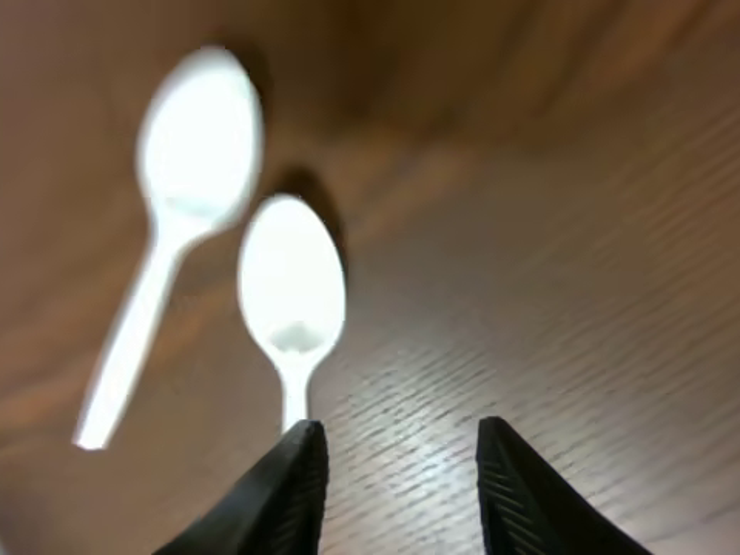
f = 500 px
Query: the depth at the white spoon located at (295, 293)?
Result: 18.7 centimetres
